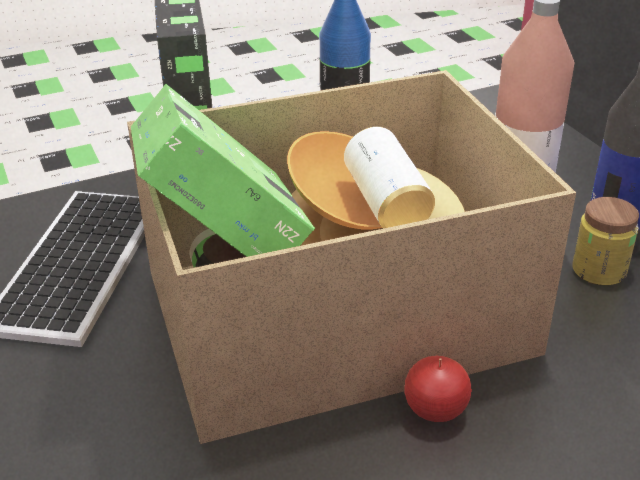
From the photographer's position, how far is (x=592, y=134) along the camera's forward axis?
5.032 feet

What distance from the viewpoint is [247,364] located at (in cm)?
84.9

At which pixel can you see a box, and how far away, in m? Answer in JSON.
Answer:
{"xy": [215, 177], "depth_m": 0.807}

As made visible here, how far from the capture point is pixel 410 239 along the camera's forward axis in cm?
82.6

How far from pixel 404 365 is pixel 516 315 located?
13.3 centimetres

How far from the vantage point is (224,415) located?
0.879 meters

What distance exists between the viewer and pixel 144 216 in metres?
1.024

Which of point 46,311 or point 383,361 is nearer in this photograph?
point 383,361

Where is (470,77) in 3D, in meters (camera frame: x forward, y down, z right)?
(3.050, -0.570, 0.528)

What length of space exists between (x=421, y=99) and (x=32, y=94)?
221.1 centimetres

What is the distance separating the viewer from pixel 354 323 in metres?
0.865

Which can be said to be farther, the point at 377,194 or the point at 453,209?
the point at 453,209

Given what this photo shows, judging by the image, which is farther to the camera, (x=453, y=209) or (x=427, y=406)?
(x=453, y=209)

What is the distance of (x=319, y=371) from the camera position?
88.7cm

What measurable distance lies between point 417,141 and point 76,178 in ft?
5.361

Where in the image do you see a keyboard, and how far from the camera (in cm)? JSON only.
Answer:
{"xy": [72, 270], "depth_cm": 110.1}

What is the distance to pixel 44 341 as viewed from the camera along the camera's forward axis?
1.012m

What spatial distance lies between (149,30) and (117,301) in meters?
2.516

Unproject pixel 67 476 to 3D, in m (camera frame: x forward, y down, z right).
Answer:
(0.859, 0.234, -0.250)
